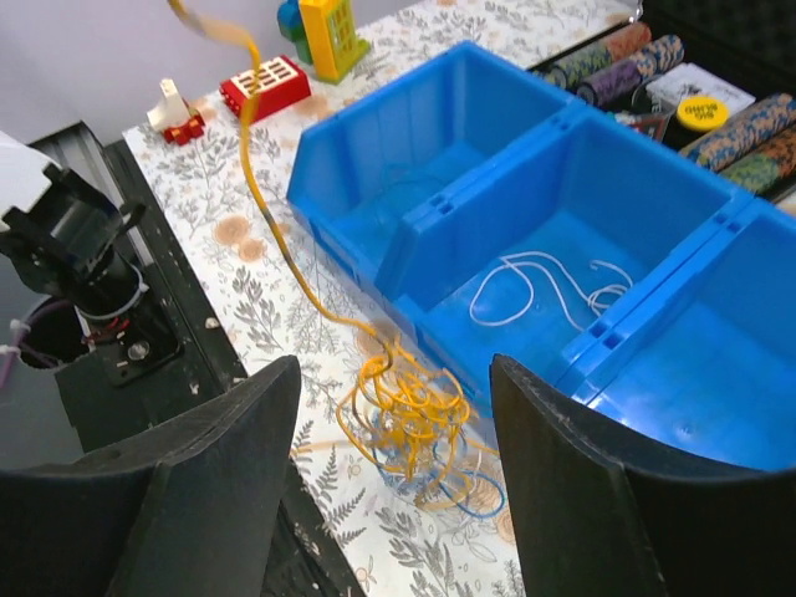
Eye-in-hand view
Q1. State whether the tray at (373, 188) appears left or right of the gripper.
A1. left

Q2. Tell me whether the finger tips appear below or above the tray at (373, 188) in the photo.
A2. below

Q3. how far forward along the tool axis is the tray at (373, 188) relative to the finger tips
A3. 35.1 centimetres

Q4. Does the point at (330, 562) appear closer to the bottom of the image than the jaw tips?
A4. yes

